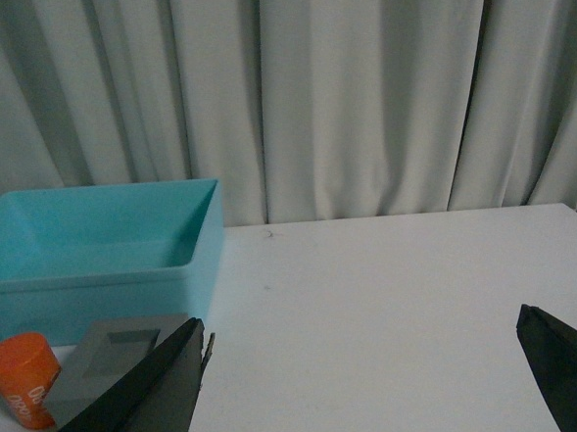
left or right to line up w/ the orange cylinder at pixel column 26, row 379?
left

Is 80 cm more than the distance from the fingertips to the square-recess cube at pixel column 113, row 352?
yes

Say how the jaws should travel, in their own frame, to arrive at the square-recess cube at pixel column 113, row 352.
left 0.195 m, then down 0.205 m, then forward 0.179 m

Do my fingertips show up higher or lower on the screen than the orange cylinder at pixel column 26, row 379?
higher

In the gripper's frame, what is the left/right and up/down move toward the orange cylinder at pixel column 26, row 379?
left 0.259 m, then down 0.209 m

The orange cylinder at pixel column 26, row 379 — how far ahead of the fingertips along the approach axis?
approx. 0.151 m

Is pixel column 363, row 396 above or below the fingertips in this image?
below

